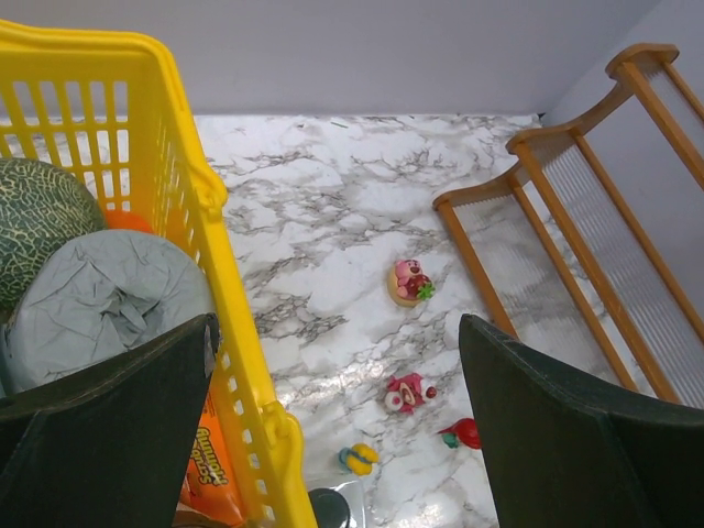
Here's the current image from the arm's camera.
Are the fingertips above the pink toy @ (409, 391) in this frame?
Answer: Yes.
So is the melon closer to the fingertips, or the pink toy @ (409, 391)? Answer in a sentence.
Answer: In the comparison of the melon and the pink toy @ (409, 391), the gripper's nearest is the melon.
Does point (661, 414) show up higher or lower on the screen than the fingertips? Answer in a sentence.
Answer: Point (661, 414) is lower in the picture.
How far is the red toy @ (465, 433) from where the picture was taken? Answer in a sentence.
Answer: In camera coordinates, the red toy @ (465, 433) has a depth of 19.6 inches.
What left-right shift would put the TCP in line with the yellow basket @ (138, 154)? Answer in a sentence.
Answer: The left/right displacement of the yellow basket relative to the tool tip is 7.5 inches left.
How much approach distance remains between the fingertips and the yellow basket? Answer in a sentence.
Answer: Along the tool axis, the yellow basket sits beyond the tool tip by 9.8 inches.
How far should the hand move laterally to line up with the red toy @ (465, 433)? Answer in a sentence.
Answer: Seen from the wrist camera, the red toy @ (465, 433) is offset from the fingertips by 5.3 inches right.
